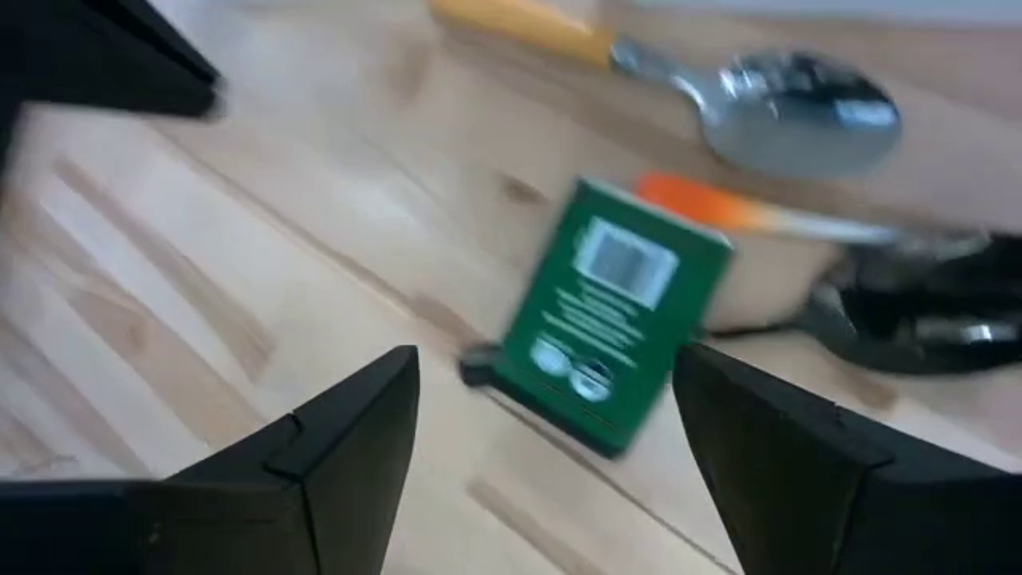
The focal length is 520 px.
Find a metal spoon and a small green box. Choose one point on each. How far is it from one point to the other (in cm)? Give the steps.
Metal spoon: pixel (800, 111), depth ≈ 16.2 cm
Small green box: pixel (615, 312), depth ≈ 17.4 cm
Difference in the image plane ≈ 8.5 cm
Depth difference = 17.4 − 16.2 = 1.2 cm
Distance = √(difference in the image plane² + depth difference²) = √(8.5² + 1.2²) = 8.6 cm
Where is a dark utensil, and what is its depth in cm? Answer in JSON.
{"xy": [919, 304], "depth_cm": 15.0}
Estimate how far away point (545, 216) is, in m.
0.217
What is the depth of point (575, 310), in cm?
17.9
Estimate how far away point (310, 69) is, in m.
0.265
